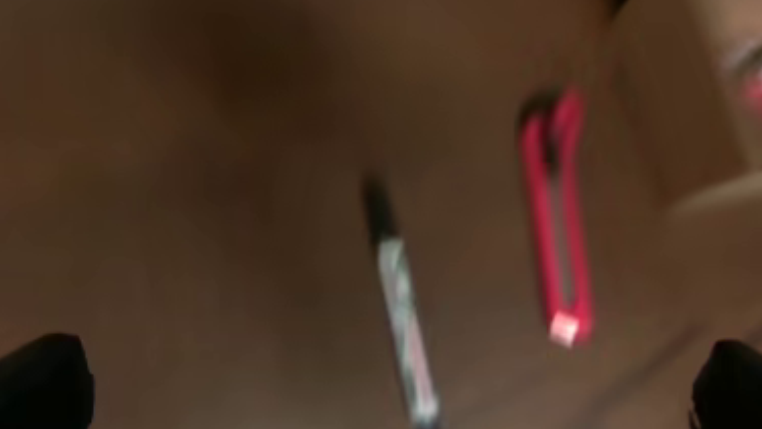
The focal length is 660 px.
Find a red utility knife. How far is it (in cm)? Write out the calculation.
Pixel: (553, 114)
Opposite edges: (550, 99), (562, 345)
Size in pixels = sqrt((562 - 550)**2 + (345 - 99)**2) = 246 px
Physical size ~ 15.5 cm
Depth = focal length * physical size / size in pixels = 660 * 15.5 / 246 = 41.6 cm
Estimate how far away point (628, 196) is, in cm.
41.8
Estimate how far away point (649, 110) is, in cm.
41.6
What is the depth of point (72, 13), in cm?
43.6
